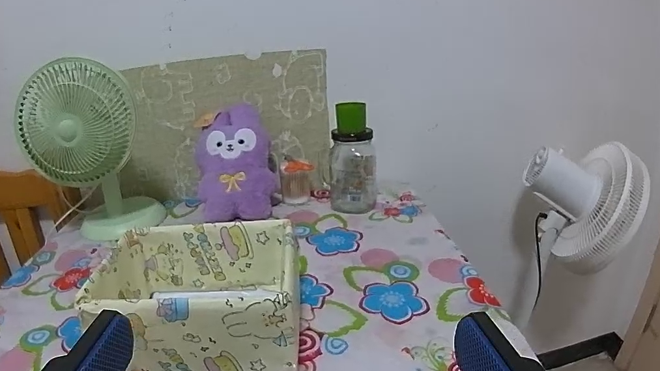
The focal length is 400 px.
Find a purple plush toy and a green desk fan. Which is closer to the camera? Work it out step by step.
Purple plush toy: pixel (232, 151), depth ≈ 69.7 cm
Green desk fan: pixel (76, 109), depth ≈ 54.3 cm
Compare the depths: 54.3 < 69.7
Closer to the camera: green desk fan
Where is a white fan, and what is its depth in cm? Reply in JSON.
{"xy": [597, 198], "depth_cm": 62.4}
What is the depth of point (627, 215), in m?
0.542
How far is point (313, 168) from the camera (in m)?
0.716
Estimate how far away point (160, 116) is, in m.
0.772
